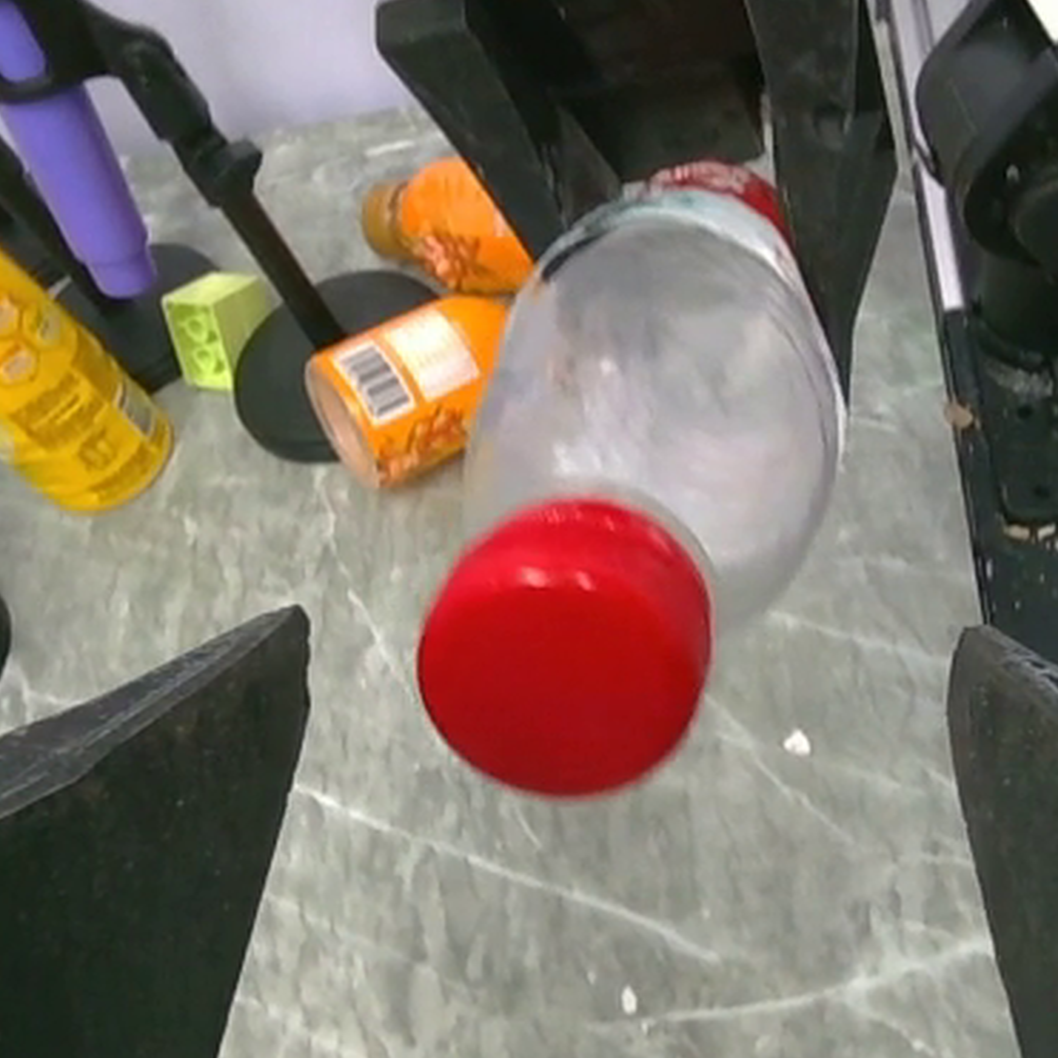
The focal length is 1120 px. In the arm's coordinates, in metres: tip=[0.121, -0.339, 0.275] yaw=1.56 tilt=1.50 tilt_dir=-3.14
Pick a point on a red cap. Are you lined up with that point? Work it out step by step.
Red cap: pixel (566, 645)
Going straight down, the gripper lands at: (627, 650)
Gap right in the picture ≈ 0.002 m
Gap up in the picture ≈ -0.016 m
Picture right, in the arm's axes = (cos(yaw), sin(yaw)) = (cos(1.56), sin(1.56)) = (0.011, 1.000)
Picture up, in the arm's axes = (-sin(yaw), cos(yaw)) = (-1.000, 0.011)
Move = gap right × picture right + gap up × picture up = 0.002 × (0.011, 1.000) + (-0.016) × (-1.000, 0.011) = (0.016, 0.002) m
Target = tip + move = (0.121, -0.339) + (0.016, 0.002) = (0.137, -0.337) m
Distance to move = √(0.016² + 0.002²) = 0.016 m
Lined up (within 0.02 m)? 0.016 < 0.02, so yes
